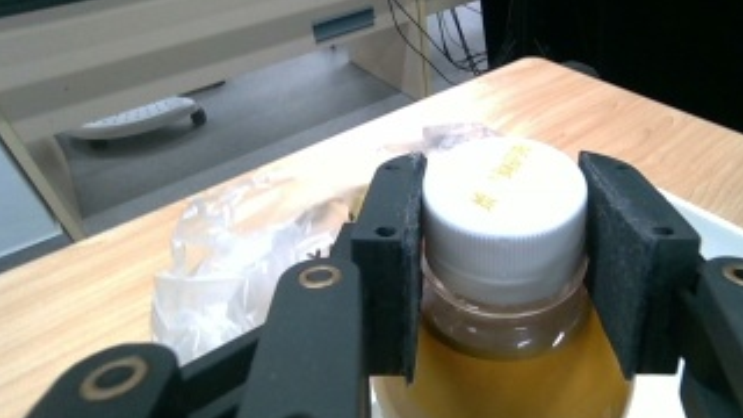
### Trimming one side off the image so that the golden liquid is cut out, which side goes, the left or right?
Right

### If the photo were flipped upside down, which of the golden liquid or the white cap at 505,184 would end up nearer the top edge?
The golden liquid

